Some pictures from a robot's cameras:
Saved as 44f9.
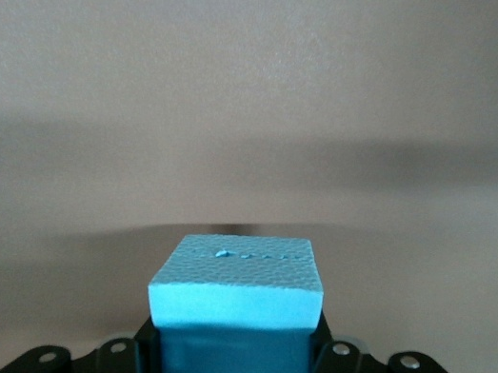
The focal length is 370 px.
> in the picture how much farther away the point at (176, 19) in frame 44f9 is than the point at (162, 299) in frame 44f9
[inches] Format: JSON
{"result_in": 2.3}
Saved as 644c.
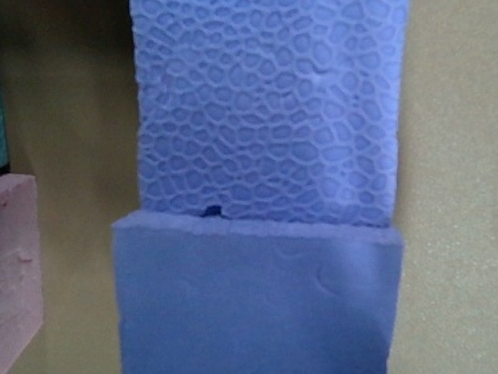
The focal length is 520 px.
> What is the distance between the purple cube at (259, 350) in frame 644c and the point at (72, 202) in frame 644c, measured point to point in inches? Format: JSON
{"result_in": 4.3}
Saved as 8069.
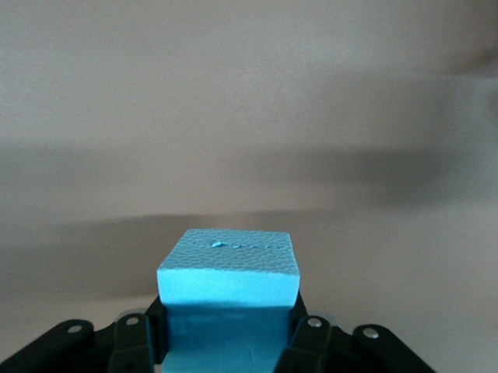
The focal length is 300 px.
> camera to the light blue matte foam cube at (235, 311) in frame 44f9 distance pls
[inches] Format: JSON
{"result_in": 4.9}
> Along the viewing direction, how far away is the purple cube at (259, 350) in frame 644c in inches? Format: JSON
{"result_in": 4.2}
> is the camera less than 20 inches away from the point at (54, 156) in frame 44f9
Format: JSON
{"result": true}
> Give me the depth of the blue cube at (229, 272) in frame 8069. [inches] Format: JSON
{"result_in": 4.8}
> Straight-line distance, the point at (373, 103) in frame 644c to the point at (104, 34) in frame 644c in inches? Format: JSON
{"result_in": 4.1}
